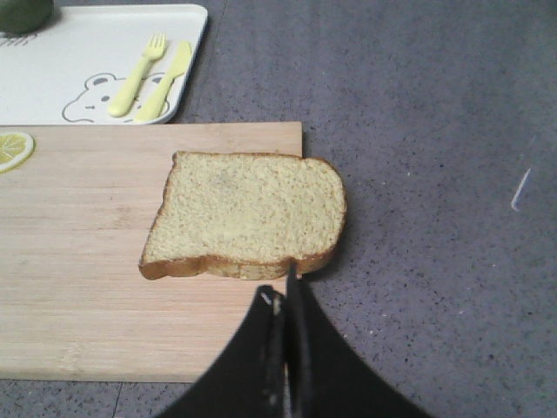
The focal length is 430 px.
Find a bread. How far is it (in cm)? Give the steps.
Location: (240, 215)
Opposite edges: (157, 215), (345, 215)
Apparent span = 345 − 157 = 188 px
Real span ≈ 14.0 cm
Distance from the camera = focal length × real span / apparent span = 430 × 14.0 / 188 = 32.0 cm
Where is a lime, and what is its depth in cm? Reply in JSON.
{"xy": [22, 16], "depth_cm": 55.7}
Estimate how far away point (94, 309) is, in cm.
29.2
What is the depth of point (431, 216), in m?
0.346
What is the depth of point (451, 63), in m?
0.489
